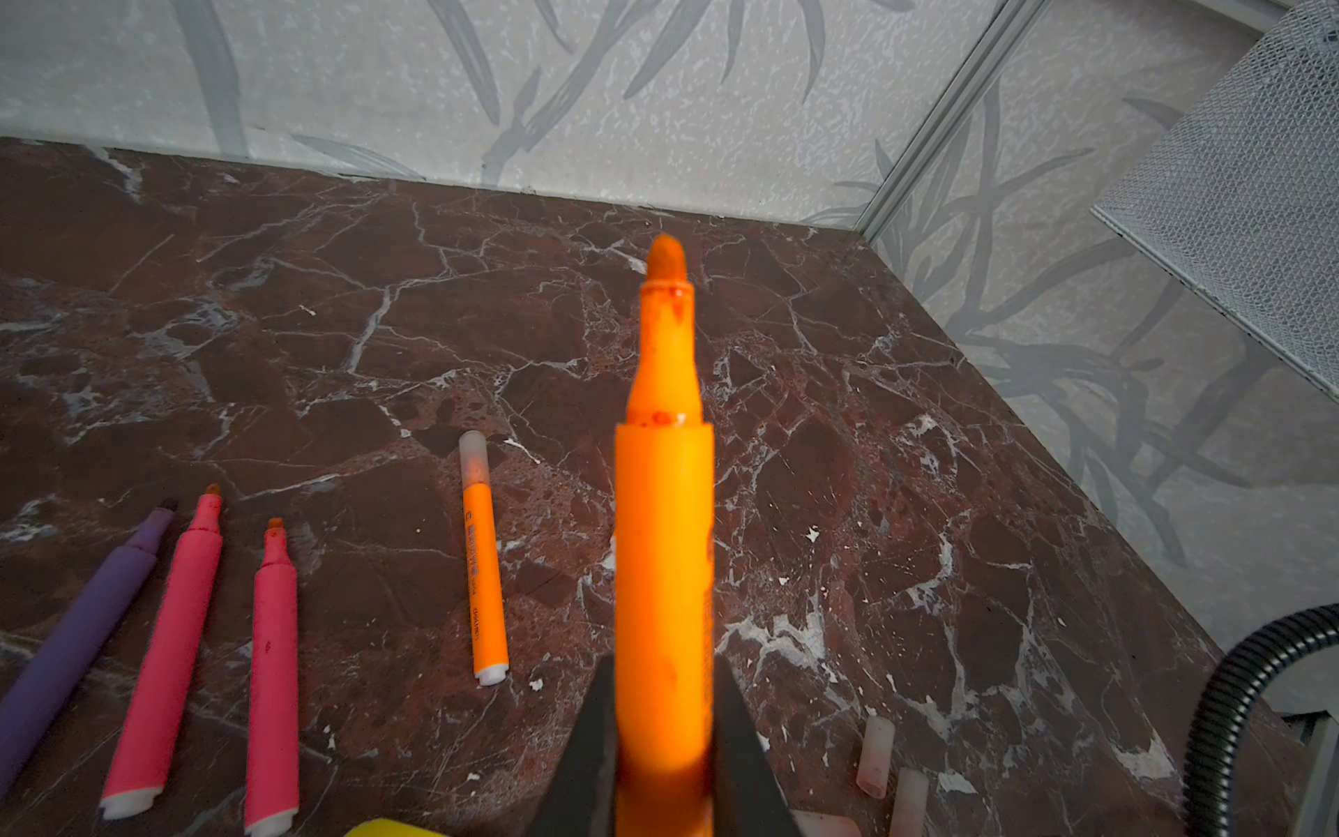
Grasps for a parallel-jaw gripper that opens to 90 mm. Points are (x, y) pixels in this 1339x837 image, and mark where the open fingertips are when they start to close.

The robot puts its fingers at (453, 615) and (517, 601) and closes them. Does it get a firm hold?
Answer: Yes

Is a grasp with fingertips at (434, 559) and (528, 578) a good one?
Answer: Yes

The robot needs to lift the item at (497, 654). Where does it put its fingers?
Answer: [[444, 552], [515, 543]]

